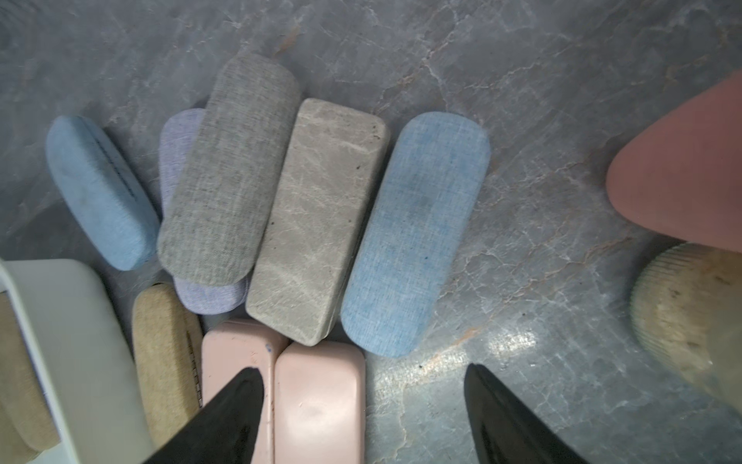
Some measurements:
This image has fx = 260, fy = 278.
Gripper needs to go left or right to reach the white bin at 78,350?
left
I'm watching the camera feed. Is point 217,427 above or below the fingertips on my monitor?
below
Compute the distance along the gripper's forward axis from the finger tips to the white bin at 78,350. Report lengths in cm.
10 centimeters
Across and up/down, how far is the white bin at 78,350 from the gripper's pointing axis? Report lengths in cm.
left 26 centimeters, then down 10 centimeters
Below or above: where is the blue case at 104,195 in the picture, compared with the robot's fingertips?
above
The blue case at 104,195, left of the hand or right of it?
left
